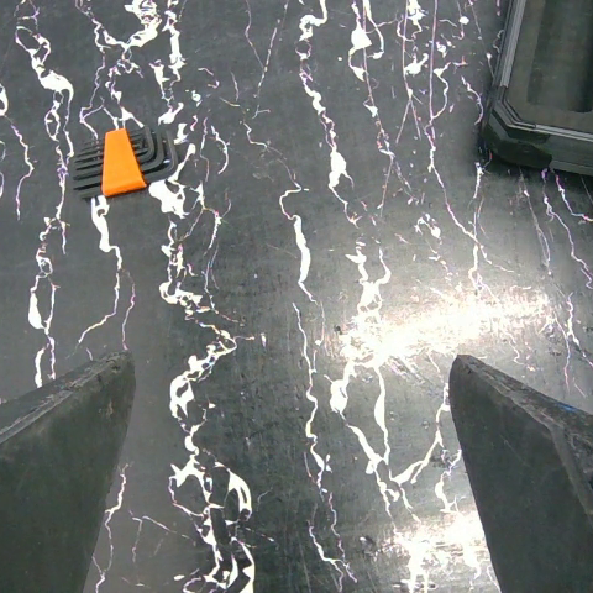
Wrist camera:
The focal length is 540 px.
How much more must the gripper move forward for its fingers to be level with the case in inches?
8.2
